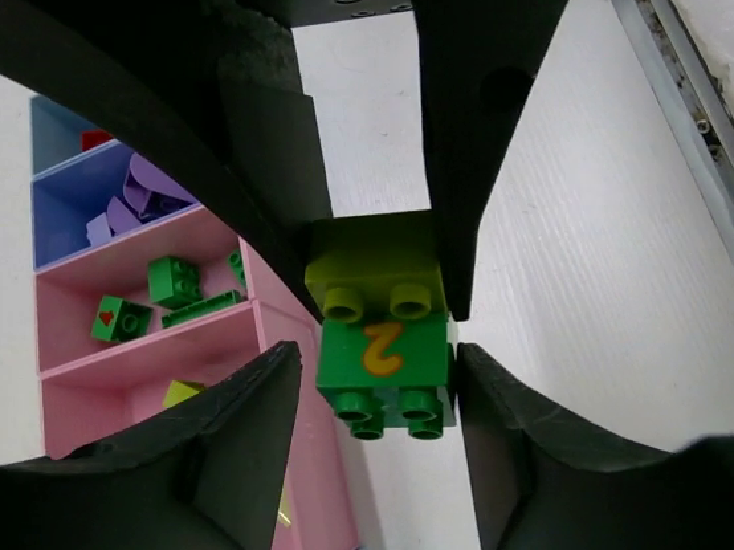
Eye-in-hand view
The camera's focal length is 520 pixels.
The point at 661,333 has a depth from the camera of 28.7 centimeters.
The point at 331,57 lies at roughly 42.1 centimeters from the camera.
Depth-wise, of the point at 290,355 and the point at 565,161, the nearer is the point at 290,355.
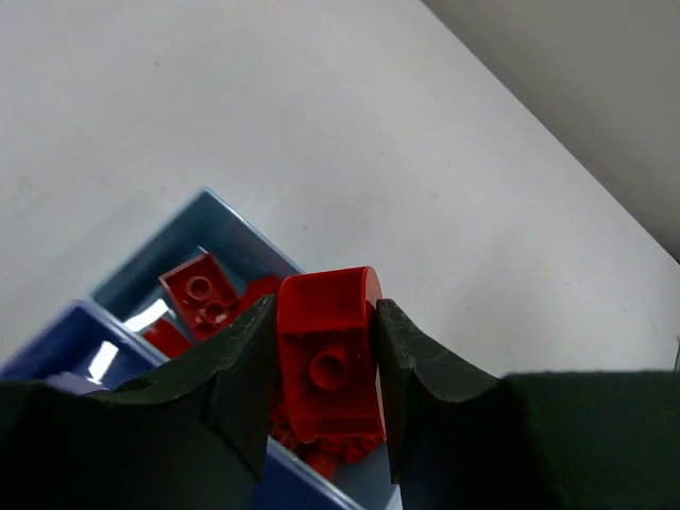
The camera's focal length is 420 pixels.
The point at 453,188 has a depth from the camera of 38.3 centimeters.
The point at 388,105 lies at roughly 38.3 centimeters from the camera.
Depth-wise, of the point at 26,196 and the point at 436,19, the nearer is the point at 26,196.
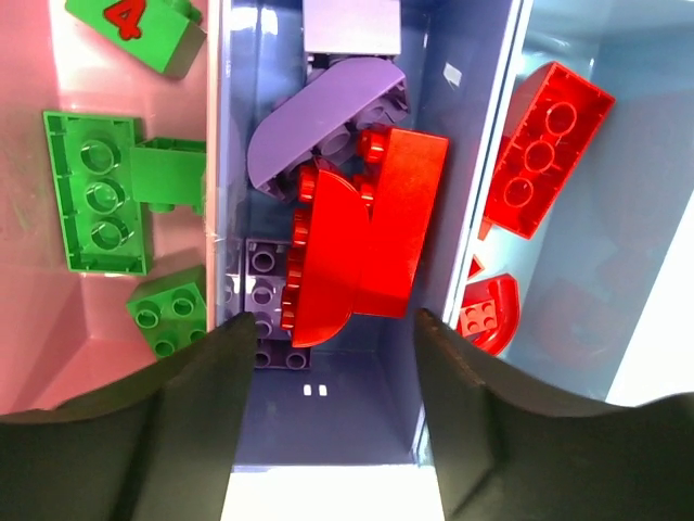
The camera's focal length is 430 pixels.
The point at 131,361 has a depth from the camera of 18.7 centimeters.
The point at 119,348 lies at roughly 19.5 centimeters from the camera.
Depth-wise, of the point at 86,382 and the point at 499,344, the nearer is the point at 86,382.
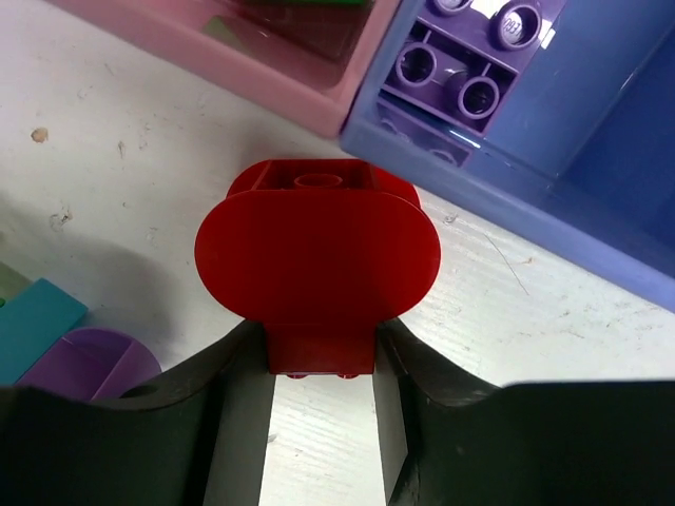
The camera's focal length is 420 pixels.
The point at 15,129 has a depth from the camera of 12.4 centimeters.
The point at 95,363 lies at roughly 13.4 centimeters from the camera.
Depth-wise, of the point at 653,207 and the point at 165,287, the nearer is the point at 653,207.
